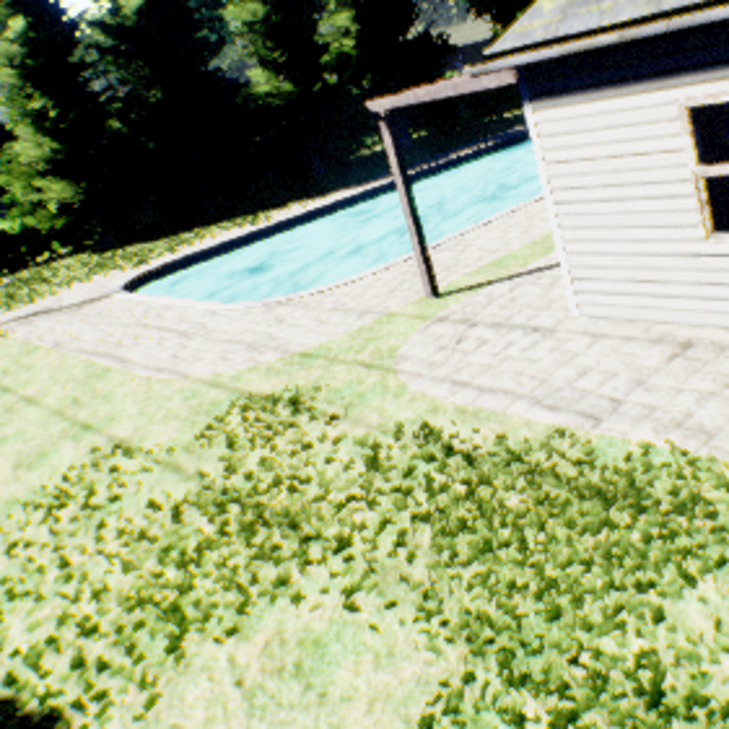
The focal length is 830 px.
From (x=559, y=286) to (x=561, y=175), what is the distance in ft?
8.25

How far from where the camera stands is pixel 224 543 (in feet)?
25.3

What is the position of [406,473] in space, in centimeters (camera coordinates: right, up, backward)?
(42, -93, -780)

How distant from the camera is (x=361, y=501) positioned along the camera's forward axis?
767cm

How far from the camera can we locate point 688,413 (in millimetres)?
7275

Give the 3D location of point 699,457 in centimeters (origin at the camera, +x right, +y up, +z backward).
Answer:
(267, -71, -649)

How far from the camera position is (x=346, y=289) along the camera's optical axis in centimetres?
1518

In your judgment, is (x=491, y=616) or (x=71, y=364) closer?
(x=491, y=616)

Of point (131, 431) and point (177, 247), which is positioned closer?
point (131, 431)

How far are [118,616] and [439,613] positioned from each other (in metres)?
2.71

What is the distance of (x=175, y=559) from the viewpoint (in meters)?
7.65

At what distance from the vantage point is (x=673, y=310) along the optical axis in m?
9.13

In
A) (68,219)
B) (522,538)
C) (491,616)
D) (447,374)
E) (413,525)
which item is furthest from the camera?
(68,219)

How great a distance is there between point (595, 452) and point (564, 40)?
175 inches

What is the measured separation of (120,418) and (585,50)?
25.4 feet

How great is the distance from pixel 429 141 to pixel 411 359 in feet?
97.7

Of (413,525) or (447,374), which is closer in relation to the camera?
(413,525)

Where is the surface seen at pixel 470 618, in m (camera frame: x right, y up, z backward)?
(0.74, -1.62, -5.74)

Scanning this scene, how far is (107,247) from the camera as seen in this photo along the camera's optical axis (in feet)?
102

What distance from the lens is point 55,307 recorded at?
71.5 ft

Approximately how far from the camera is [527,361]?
949cm

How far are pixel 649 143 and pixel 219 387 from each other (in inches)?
262

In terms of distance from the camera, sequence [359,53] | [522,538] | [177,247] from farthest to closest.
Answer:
[359,53] → [177,247] → [522,538]
